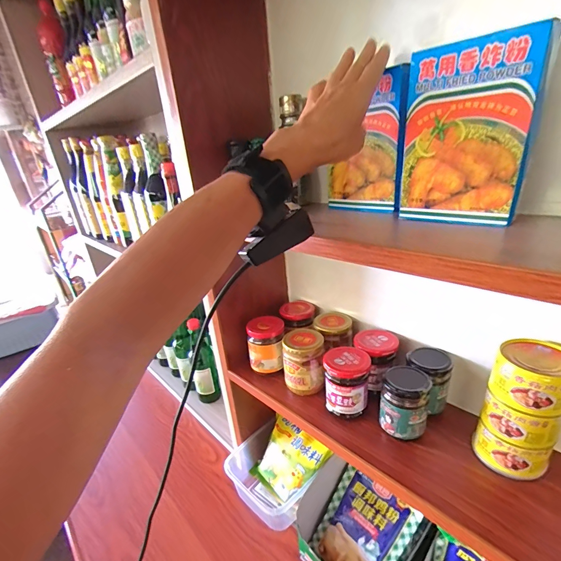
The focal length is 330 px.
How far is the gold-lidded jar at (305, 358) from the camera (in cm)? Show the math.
Edges: (302, 328), (305, 395)
Physical size ≈ 11.1 cm
Size in pixels = sqrt((305 - 302)^2 + (395 - 328)^2) = 67 px
Distance = focal length * physical size / size in pixels = 330 * 11.1 / 67 = 54.7 cm
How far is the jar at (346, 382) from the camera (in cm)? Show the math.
Edges: (346, 346), (346, 418)
Physical size ≈ 10.7 cm
Size in pixels = 418 - 346 = 72 px
Distance = focal length * physical size / size in pixels = 330 * 10.7 / 72 = 49.0 cm
